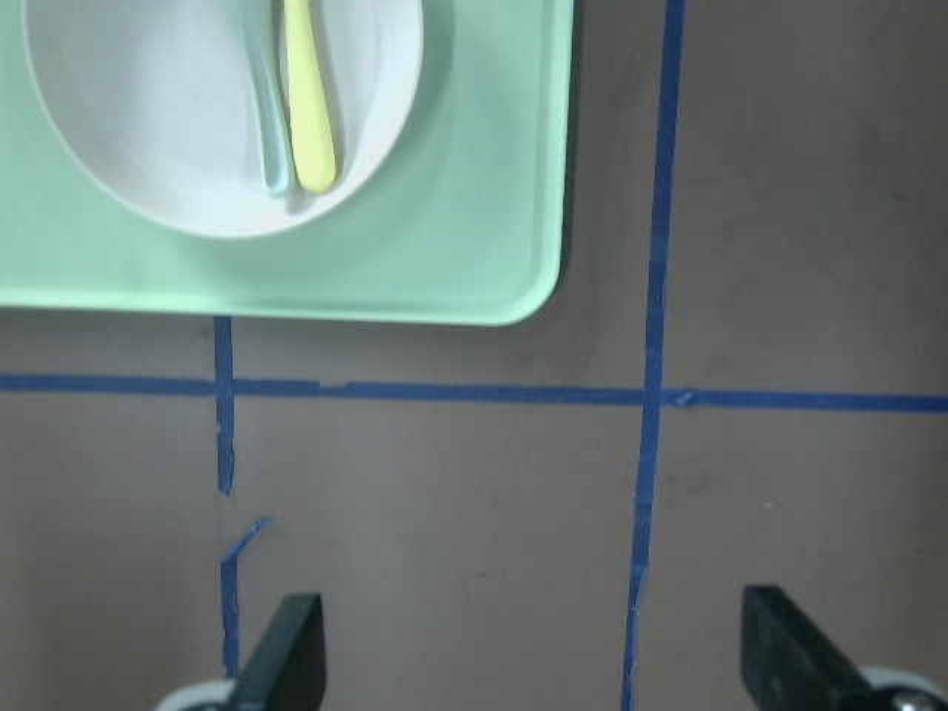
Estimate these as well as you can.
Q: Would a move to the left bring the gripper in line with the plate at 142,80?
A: yes
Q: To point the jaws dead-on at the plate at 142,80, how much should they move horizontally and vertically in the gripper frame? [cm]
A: left 19.0 cm and up 18.2 cm
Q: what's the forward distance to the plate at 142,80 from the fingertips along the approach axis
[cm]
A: about 21.9 cm
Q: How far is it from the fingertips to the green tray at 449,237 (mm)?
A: about 253 mm
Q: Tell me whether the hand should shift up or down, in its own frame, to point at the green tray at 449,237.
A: up
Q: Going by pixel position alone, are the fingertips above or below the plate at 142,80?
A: below
